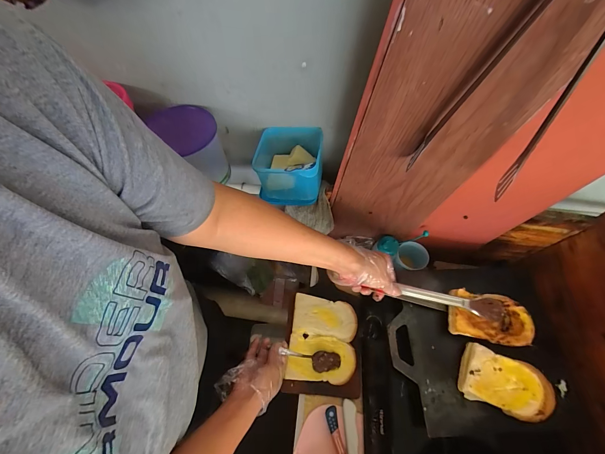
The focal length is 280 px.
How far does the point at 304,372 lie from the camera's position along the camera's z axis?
0.622m

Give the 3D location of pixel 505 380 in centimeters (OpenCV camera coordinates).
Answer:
(35.2, 26.6, 48.6)

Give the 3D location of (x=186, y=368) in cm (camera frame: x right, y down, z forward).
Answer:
(-15.2, 18.5, 36.7)

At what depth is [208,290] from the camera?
1135mm

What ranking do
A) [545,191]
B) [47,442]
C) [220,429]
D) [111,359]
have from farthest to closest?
[545,191], [220,429], [111,359], [47,442]

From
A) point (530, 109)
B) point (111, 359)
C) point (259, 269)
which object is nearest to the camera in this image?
point (111, 359)

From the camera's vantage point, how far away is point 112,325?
9.65 inches

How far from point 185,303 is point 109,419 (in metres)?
0.134

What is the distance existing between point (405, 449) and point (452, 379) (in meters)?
0.254

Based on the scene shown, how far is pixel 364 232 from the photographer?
0.694m

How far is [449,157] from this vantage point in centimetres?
43.2

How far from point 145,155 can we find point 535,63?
1.338 feet

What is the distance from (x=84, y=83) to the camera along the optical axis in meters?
0.213

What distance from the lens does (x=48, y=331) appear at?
0.194 m

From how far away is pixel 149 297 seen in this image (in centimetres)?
28.0

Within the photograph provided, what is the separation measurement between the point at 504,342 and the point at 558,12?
1.703ft

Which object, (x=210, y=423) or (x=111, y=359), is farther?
(x=210, y=423)

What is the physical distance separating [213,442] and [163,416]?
129 millimetres

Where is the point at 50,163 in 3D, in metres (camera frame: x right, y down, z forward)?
(-0.172, -0.044, 0.192)

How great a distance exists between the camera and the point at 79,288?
0.711 ft

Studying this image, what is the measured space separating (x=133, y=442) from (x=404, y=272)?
0.544 m

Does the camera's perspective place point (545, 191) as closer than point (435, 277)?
Yes

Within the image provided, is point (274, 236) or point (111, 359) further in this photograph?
point (274, 236)
